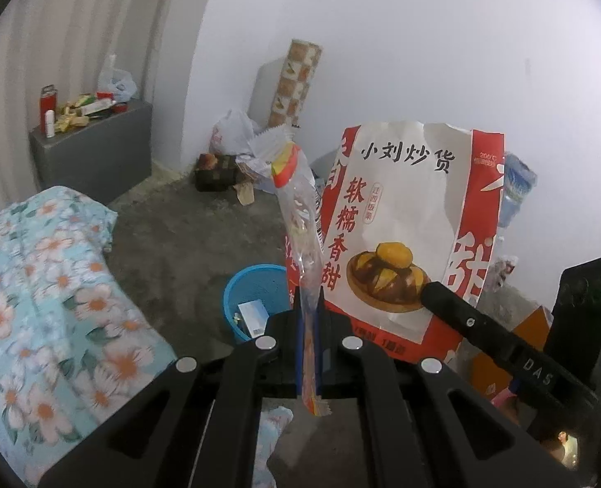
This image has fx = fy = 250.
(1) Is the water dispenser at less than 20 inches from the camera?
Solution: No water dispenser visible.
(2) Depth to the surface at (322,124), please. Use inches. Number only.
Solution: 52.4
